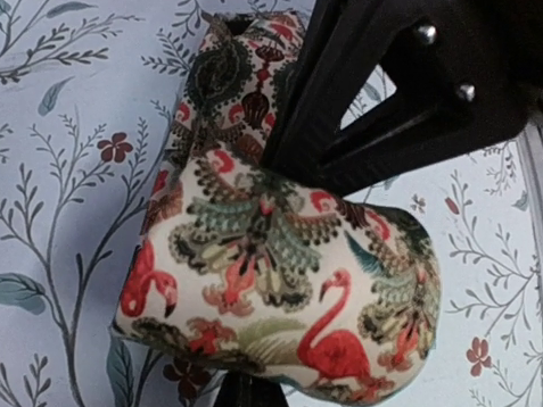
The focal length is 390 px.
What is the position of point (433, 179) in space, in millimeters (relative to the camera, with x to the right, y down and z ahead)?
(87, -13, 197)

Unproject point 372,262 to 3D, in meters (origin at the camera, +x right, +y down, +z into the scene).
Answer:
(0.021, 0.012, 0.079)

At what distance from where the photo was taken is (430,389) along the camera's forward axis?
0.140m

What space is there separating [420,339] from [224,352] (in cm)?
4.2

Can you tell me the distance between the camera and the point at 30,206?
119 millimetres

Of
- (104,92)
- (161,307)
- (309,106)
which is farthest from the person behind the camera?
(104,92)

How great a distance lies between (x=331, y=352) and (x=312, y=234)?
0.024m

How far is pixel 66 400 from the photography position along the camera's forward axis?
97mm

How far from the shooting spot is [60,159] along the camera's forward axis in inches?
5.16

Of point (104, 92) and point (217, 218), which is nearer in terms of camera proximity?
point (217, 218)

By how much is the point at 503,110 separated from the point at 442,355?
0.349 feet

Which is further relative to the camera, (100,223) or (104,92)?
(104,92)

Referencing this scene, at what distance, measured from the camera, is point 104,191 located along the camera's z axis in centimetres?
13.2

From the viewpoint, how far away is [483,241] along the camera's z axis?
19.0 centimetres

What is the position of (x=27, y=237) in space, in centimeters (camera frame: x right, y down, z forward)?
(-8.3, 1.2, 11.4)

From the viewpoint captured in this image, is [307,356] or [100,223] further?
[100,223]

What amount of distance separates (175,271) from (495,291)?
17.7cm

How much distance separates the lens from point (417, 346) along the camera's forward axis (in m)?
0.077

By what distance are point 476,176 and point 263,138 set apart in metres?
0.142

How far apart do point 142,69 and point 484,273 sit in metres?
0.196

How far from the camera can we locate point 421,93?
11.6 cm

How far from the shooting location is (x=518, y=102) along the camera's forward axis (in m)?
0.094

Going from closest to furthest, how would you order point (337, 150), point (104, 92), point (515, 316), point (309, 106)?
point (309, 106) → point (337, 150) → point (104, 92) → point (515, 316)
